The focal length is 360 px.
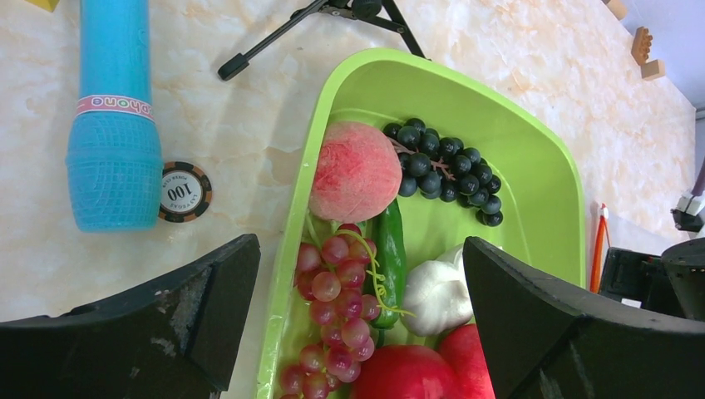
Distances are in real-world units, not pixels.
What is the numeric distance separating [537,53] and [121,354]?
20.72 inches

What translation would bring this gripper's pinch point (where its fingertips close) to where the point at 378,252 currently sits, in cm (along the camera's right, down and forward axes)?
(1.6, 2.1, 12.9)

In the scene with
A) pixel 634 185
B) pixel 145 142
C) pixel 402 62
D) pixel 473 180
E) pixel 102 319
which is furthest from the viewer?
pixel 634 185

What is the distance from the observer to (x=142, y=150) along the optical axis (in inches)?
7.44

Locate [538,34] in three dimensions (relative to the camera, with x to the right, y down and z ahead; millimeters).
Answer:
(235, -216, 465)

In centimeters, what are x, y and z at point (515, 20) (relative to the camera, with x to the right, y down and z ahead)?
(19.4, -22.2, 44.2)

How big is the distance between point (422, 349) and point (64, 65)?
294 mm

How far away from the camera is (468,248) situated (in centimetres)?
14.2

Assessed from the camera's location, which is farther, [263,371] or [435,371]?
[435,371]

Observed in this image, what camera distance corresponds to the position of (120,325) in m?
0.07

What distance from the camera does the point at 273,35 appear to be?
0.820 ft

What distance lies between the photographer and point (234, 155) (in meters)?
0.25

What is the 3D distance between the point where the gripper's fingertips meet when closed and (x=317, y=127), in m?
0.08

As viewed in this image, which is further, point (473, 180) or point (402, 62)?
point (473, 180)

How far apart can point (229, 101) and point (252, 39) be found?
0.05 meters

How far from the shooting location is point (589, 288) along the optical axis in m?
0.47

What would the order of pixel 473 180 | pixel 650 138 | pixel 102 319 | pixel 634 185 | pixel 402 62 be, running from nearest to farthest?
pixel 102 319, pixel 402 62, pixel 473 180, pixel 634 185, pixel 650 138

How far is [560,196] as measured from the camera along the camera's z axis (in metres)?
0.34

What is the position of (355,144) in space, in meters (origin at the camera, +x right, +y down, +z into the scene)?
(-0.002, -0.034, 0.222)

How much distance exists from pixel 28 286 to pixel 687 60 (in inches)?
37.96

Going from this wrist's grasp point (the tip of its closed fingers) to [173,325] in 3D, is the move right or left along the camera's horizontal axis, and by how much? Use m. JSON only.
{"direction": "left", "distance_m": 0.043}

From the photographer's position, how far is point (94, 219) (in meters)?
0.18

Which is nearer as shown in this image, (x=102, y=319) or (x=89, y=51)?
(x=102, y=319)

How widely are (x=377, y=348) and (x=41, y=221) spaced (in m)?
0.23

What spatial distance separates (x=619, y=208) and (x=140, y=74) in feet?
2.02

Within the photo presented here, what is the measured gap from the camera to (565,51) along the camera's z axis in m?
0.50

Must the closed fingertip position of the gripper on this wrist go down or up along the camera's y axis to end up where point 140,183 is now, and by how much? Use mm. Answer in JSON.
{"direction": "up", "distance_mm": 28}
